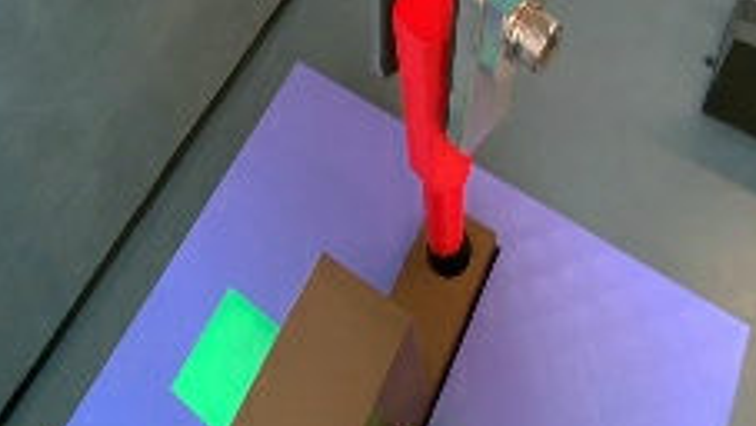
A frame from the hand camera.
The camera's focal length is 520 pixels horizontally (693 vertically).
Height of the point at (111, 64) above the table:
4.6 centimetres.
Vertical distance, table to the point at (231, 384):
10.9 centimetres.
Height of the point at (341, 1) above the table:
0.0 centimetres.
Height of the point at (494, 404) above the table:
5.4 centimetres.
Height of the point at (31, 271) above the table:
2.6 centimetres.
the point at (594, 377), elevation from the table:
5.3 centimetres.
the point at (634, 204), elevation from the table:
0.0 centimetres.
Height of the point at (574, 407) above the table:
5.4 centimetres.
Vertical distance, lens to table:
26.5 centimetres.
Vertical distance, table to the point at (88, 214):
2.0 centimetres.
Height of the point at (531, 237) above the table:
5.4 centimetres.
